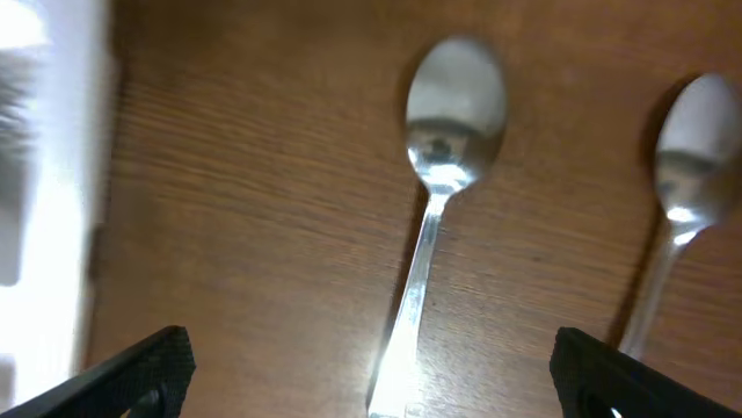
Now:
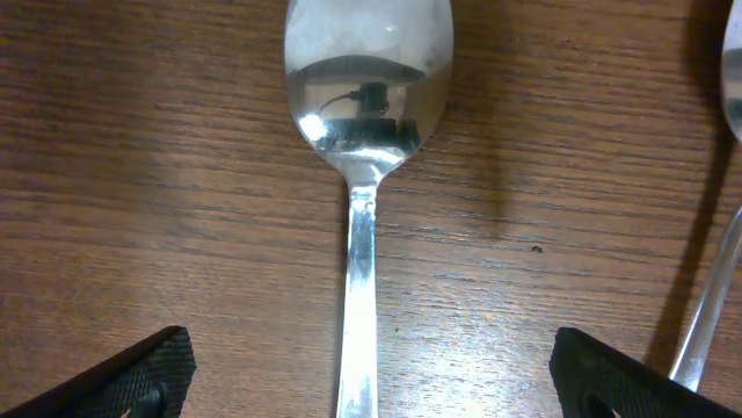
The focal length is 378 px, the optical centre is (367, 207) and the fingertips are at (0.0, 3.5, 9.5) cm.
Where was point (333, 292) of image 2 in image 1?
[396, 270]
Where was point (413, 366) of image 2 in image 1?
[440, 333]
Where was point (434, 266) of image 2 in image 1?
[467, 261]
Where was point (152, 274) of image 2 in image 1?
[272, 240]
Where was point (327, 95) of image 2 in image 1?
[425, 138]
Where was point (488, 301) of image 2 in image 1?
[500, 291]
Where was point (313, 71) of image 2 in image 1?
[420, 123]
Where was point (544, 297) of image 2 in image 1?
[536, 294]
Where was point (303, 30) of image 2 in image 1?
[420, 101]
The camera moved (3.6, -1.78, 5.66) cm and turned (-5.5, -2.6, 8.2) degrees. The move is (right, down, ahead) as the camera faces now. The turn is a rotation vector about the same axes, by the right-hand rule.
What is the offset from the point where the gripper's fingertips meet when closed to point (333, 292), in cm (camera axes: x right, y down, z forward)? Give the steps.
In image 1: (396, 270)
Lens distortion: small
Without the rotation = (396, 270) rotated by (5.5, 2.6, -8.2) degrees = (419, 228)
Parallax in x = 419 − 333 = 86 px
Pixels from centre = 419 − 367 = 52 px
Depth = (focal length × move right − pixels from centre × move ahead) / parallax = (378 × 3.6 − 52 × 5.66) / 86 = (1360.8 − 294.32) / 86 = 1066.48 / 86 = 12.4 cm
Right of the camera = (x − centre x) × depth / focal length = (333 − 367) × 12.4 / 378 = -1.1 cm
Down from the camera = (y − centre y) × depth / focal length = (292 − 207) × 12.4 / 378 = 2.8 cm
Offset = (right, down, depth) − fingertips = (-1.1, 2.8, 12.4) − (0.0, 3.5, 9.5) = (-1.1, -0.7, 2.9) cm
Between the fingers? no
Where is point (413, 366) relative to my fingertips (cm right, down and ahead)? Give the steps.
In image 1: (440, 333)
Lens distortion: small
Without the rotation = (440, 333) rotated by (5.5, 2.6, -8.2) degrees = (470, 282)
Parallax in y = 282 − 366 = -84 px
Pixels from centre = 282 − 207 = 75 px
Depth = (focal length × move down − pixels from centre × move ahead) / parallax = (378 × (-1.78) − 75 × 5.66) / (-84) = (-672.84 − 424.5) / (-84) = -1097.34 / (-84) = 13.1 cm
Right of the camera = (x − centre x) × depth / focal length = (413 − 367) × 13.1 / 378 = 1.6 cm
Down from the camera = (y − centre y) × depth / focal length = (366 − 207) × 13.1 / 378 = 5.5 cm
Offset = (right, down, depth) − fingertips = (1.6, 5.5, 13.1) − (0.0, 3.5, 9.5) = (1.6, 2.0, 3.6) cm
Between the fingers? no
